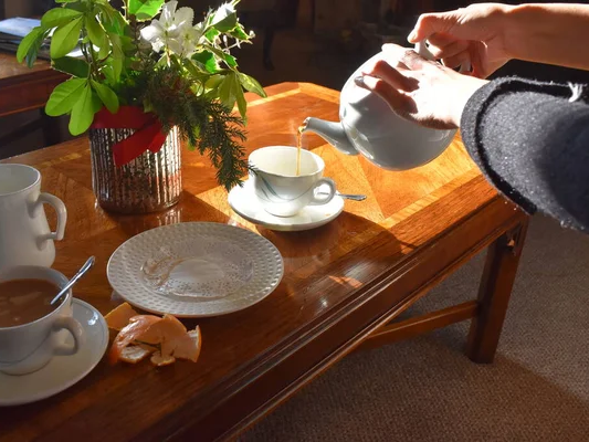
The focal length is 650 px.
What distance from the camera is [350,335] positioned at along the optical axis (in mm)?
810

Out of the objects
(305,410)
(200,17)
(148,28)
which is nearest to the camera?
(148,28)

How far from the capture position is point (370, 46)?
2289mm

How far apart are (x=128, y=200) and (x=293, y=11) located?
1.53m

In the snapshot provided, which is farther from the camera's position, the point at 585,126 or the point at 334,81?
the point at 334,81

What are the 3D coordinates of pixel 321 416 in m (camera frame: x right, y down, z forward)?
(0.05, 0.40, 1.34)

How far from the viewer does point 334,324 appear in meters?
0.76

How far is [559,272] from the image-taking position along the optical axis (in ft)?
6.38

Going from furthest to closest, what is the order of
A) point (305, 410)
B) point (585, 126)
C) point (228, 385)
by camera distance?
point (305, 410) > point (228, 385) > point (585, 126)

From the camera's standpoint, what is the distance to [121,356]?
26.0 inches

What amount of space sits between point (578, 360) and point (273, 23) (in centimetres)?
147

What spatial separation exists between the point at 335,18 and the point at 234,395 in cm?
188

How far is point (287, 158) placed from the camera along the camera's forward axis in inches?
41.0

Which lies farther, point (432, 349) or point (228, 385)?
point (432, 349)

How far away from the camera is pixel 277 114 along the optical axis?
55.5 inches

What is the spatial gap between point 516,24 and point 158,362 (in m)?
0.74

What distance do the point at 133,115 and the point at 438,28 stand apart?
43 centimetres

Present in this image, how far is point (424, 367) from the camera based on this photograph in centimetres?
151

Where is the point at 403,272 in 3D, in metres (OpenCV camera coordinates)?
(0.15, 0.07, 0.87)

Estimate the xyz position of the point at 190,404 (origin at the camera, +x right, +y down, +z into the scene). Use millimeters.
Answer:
(-99, 176, 617)

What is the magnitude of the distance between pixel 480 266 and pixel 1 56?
1500mm

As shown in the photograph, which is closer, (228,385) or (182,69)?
(228,385)

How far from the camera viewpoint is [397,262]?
0.88 m
